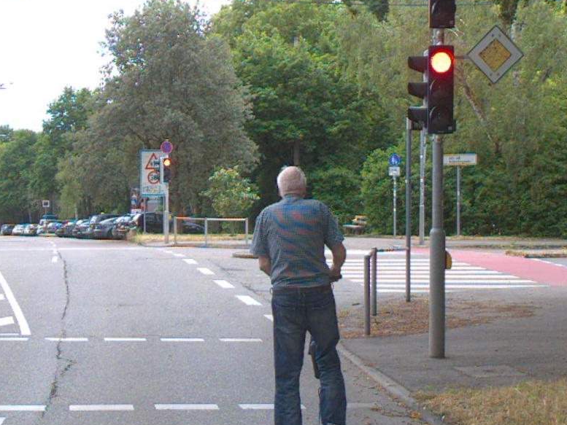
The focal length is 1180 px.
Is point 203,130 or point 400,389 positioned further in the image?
point 203,130

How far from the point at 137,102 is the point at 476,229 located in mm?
16378

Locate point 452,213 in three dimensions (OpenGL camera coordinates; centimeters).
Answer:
(635, -6, -4467)

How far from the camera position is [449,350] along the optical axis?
12.9 metres

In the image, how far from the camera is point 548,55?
41937 millimetres

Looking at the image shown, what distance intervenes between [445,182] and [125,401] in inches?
1380

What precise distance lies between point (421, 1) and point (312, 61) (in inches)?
554

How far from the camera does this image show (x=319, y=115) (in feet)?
201

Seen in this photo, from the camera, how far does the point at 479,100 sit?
48.8 m

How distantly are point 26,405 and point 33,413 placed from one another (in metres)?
0.65

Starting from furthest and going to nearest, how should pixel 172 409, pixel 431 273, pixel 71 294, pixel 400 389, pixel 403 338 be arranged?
pixel 431 273 → pixel 71 294 → pixel 403 338 → pixel 400 389 → pixel 172 409

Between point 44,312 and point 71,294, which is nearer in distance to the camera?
point 44,312

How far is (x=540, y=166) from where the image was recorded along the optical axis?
42.9 meters

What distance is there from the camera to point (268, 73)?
201 ft

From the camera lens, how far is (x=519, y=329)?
14.9m

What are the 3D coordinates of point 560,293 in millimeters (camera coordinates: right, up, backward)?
(4931, -1380, -21294)

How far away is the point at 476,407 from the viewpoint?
8526 millimetres

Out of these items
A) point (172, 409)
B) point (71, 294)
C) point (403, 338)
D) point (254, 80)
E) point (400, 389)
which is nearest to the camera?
point (172, 409)

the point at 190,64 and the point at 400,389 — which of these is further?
the point at 190,64

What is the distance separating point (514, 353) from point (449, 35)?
39906 mm

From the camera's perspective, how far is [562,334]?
46.2 feet

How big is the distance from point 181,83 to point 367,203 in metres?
9.40

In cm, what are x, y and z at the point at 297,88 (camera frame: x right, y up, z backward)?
(73, 624, -6243)
